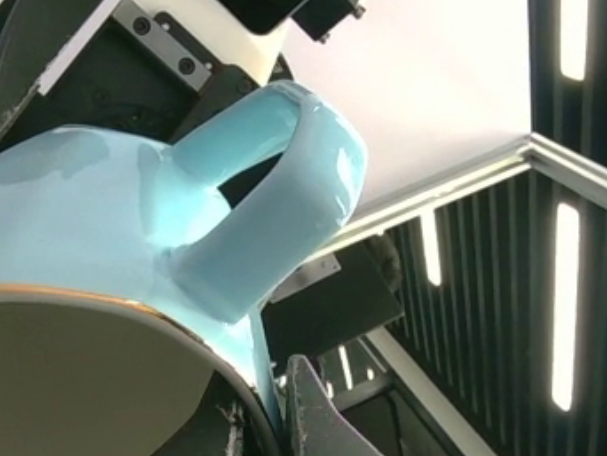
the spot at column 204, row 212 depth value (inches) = 5.6
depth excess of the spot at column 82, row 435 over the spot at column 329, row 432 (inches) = 1.9
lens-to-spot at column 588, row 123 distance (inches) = 102.3
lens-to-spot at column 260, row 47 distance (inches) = 10.8
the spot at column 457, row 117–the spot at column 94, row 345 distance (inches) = 32.0
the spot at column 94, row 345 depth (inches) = 5.8
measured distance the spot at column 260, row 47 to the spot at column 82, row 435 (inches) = 6.9
